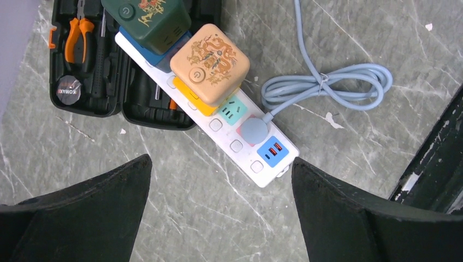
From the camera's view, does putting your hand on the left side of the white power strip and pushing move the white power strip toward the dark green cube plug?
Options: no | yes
no
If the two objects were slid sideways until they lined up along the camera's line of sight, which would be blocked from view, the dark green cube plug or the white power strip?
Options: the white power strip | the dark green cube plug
the white power strip
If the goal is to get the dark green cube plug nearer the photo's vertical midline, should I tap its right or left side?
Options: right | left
left
